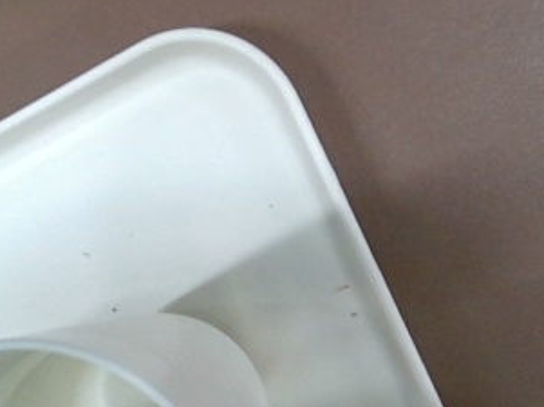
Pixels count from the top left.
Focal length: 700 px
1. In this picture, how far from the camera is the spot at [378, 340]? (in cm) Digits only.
19.7
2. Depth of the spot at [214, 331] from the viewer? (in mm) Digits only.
202
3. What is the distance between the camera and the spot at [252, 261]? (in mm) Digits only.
204
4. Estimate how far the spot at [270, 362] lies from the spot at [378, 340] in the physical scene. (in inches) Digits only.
1.3
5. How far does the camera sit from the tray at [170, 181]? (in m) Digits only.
0.208
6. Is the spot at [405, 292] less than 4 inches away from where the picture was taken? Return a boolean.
false
